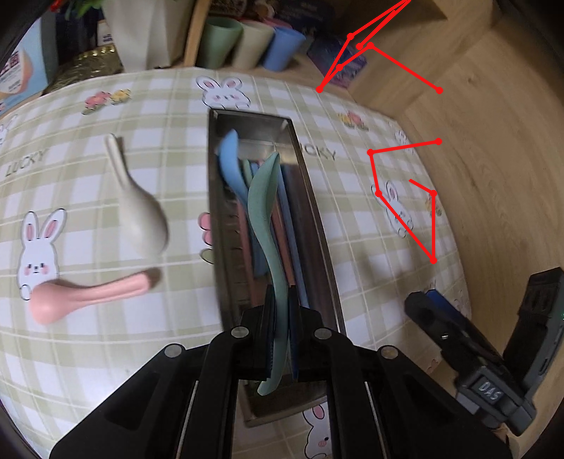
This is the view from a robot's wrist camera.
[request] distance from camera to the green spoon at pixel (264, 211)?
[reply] 10.5 cm
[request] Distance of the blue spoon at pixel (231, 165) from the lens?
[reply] 18.5 cm
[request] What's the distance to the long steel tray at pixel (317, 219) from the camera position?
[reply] 18.9 cm
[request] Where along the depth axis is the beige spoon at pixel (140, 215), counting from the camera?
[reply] 16.6 cm
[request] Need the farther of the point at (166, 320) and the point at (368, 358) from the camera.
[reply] the point at (166, 320)
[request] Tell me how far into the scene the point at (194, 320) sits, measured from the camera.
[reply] 15.6 cm
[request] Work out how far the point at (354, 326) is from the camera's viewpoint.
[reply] 20.9 cm
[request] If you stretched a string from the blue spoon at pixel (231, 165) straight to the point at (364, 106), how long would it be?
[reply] 45.0 cm
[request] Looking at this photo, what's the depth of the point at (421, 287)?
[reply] 27.7 cm
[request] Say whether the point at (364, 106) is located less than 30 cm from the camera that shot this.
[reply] no
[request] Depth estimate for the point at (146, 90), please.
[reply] 21.5 cm
